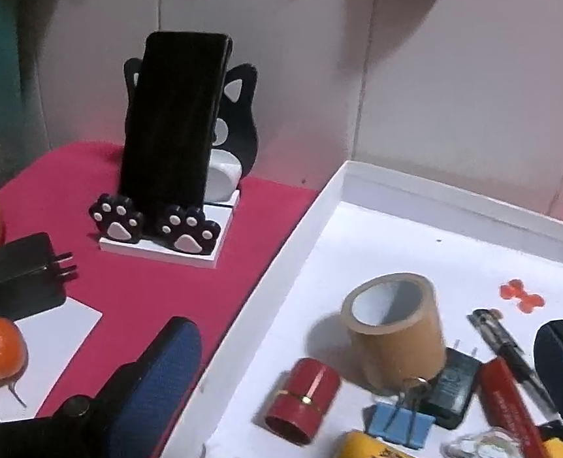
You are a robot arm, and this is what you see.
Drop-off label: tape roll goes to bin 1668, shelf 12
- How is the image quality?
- The image is a little soft and grainy, but the main objects are clear.
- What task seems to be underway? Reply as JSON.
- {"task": "sorting or picking up small items on a table and in a tray"}
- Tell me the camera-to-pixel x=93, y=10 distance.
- around 0.341m
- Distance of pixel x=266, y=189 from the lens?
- around 0.381m
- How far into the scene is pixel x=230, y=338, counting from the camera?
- around 0.208m
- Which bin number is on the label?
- Bin 1668
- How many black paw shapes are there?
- Two paws
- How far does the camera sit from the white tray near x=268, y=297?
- around 0.248m
